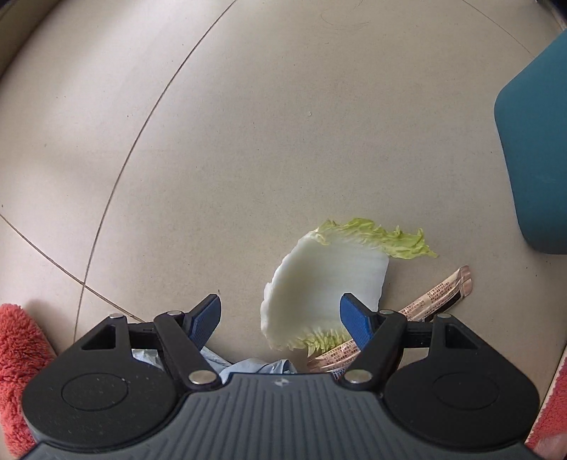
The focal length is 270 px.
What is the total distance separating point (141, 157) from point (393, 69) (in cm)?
26.1

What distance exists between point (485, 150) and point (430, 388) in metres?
0.277

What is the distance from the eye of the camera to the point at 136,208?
0.655 feet

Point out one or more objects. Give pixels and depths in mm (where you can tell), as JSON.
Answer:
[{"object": "bin", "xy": [534, 149]}, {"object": "floor", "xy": [247, 124], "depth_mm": 206}, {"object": "wrapper", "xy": [439, 295], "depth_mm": 199}, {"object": "cabbage leaf", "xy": [326, 279], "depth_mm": 178}, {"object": "crumpled blue scrap", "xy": [255, 366], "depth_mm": 183}]

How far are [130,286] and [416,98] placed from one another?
12.64 inches

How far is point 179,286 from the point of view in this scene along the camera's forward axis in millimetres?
197

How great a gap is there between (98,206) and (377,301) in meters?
0.252

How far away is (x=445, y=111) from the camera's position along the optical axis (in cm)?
21.2

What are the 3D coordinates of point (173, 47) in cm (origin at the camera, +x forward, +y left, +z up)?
(21.1, 11.6, 20.4)

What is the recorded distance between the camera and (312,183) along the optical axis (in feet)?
0.666

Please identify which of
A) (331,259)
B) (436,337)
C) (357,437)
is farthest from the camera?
(331,259)

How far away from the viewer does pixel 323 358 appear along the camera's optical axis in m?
0.184

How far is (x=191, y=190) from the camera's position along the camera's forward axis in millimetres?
201

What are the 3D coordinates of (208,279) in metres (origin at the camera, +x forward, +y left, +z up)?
(0.198, 0.056, -0.033)

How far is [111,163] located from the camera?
0.661 feet

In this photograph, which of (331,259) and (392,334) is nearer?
(392,334)

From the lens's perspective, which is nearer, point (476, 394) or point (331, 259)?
point (476, 394)

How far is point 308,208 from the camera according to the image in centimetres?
20.2
